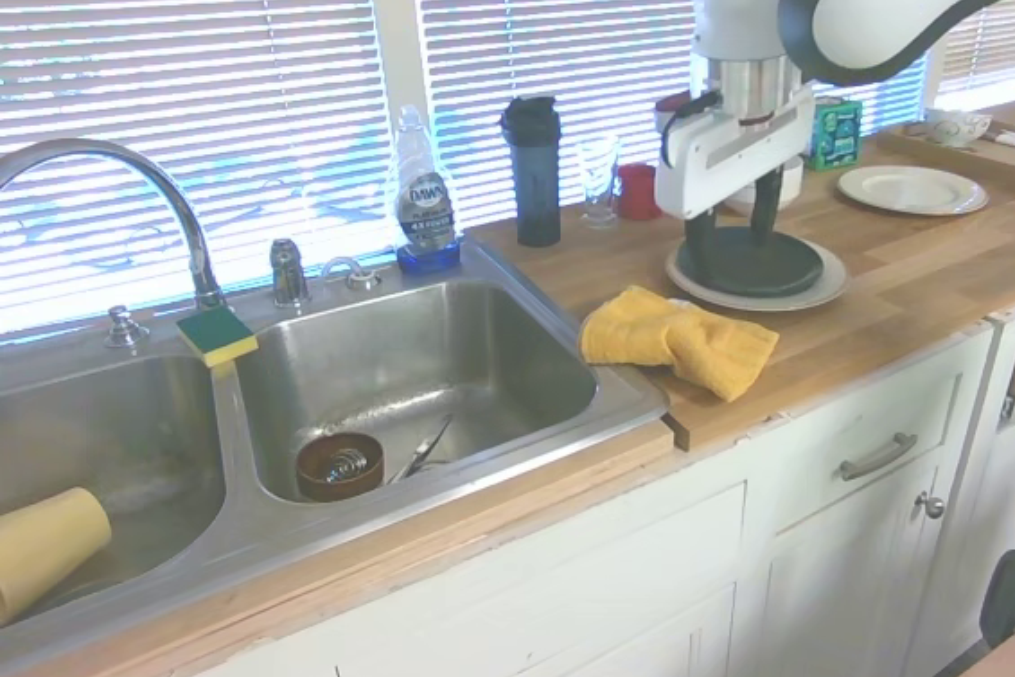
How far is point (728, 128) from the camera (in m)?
0.613
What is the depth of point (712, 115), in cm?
61.5
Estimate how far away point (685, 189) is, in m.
0.603
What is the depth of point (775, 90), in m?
0.597
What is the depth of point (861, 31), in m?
0.460
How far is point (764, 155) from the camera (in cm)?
66.8
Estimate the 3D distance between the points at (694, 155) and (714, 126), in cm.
3.2
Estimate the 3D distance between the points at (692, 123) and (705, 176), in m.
0.048
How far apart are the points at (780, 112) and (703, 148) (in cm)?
11.7
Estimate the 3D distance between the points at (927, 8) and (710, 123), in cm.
19.1
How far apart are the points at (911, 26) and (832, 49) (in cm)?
4.9
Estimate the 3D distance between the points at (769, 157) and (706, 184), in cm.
9.4
